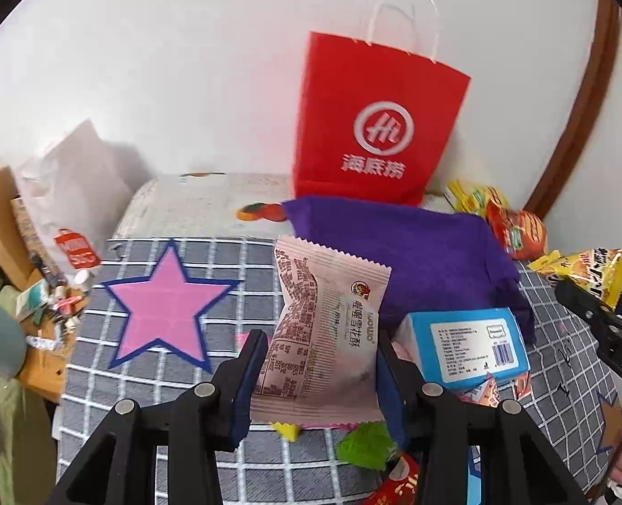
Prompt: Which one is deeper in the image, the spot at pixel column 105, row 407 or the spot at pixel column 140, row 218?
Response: spot at pixel column 140, row 218

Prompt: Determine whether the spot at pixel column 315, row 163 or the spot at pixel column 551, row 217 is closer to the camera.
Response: spot at pixel column 315, row 163

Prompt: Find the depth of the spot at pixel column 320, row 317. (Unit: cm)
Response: 9.9

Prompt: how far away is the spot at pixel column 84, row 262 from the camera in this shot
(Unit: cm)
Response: 39.8

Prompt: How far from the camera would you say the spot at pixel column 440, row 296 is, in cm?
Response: 35.3

